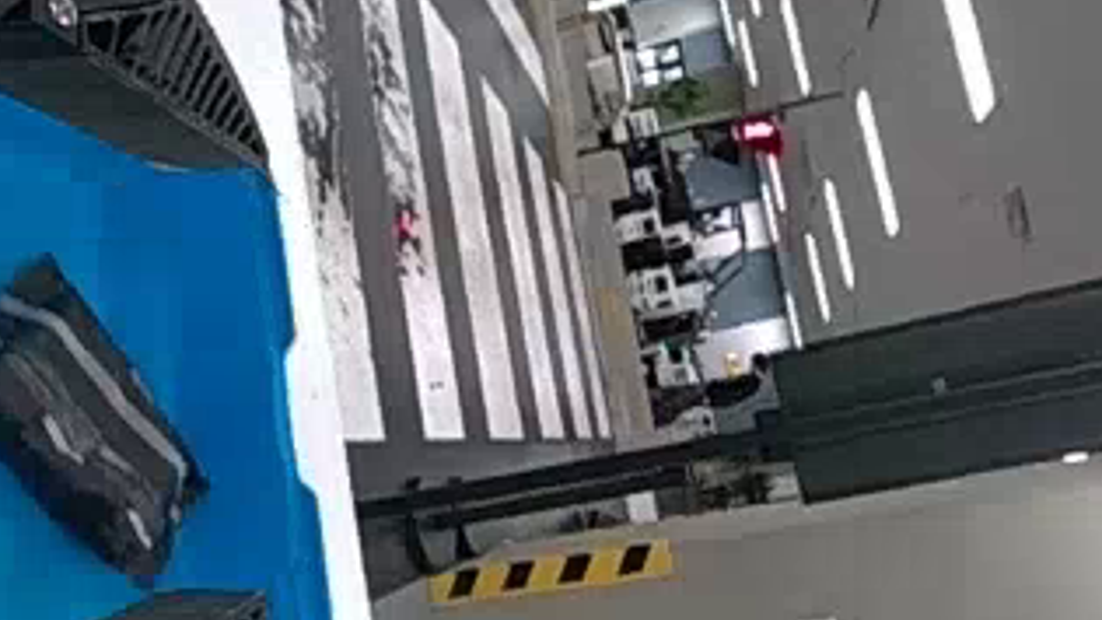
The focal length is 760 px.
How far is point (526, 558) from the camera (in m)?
2.472
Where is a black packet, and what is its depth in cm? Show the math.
Pixel: (33, 369)
Endpoints: (22, 475), (142, 384)
Apparent size = √((142 − 22)² + (475 − 384)²) = 151 px
Actual size ≈ 6.5 cm
Distance = focal length × actual size ÷ apparent size = 760 × 6.5 ÷ 151 = 32.7 cm
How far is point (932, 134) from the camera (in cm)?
497.7
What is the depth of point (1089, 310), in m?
1.522
